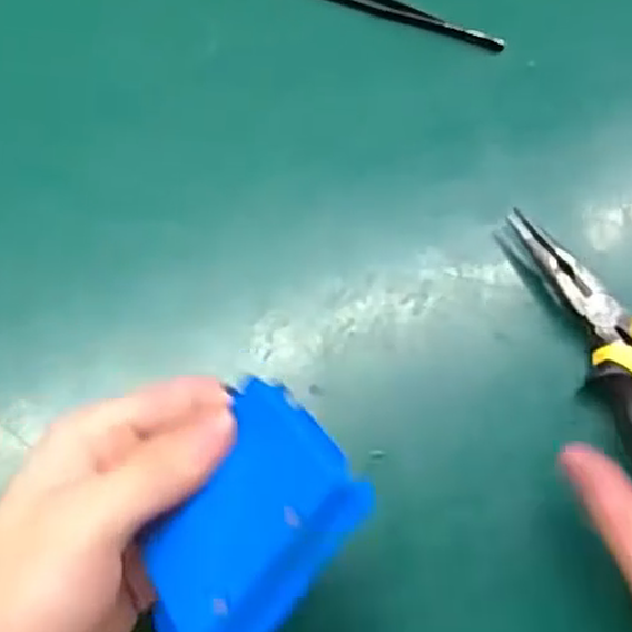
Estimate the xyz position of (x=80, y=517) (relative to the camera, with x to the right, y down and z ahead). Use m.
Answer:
(-0.069, 0.057, 0.260)

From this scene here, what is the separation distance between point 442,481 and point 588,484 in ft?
0.21

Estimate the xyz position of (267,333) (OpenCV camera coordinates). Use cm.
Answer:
(-2.1, 0.5, 37.6)

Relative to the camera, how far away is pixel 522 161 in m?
0.41

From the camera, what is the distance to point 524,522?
0.36 m

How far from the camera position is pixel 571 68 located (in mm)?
432

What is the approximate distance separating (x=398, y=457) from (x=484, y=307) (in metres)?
0.08

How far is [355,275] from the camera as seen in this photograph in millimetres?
388

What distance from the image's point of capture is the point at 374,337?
1.244 ft

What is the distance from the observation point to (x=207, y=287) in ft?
1.25

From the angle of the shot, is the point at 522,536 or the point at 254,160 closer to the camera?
the point at 522,536

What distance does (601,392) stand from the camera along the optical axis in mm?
367

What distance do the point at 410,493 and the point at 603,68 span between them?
24.5 centimetres

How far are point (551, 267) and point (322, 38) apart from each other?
165mm

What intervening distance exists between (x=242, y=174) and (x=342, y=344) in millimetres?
95

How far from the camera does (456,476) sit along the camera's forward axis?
36.5 cm

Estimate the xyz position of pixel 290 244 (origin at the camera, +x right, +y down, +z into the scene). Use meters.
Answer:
(-0.011, -0.035, 0.390)

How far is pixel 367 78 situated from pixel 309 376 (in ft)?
0.51

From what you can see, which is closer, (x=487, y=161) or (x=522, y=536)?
(x=522, y=536)

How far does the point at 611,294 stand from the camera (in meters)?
0.37
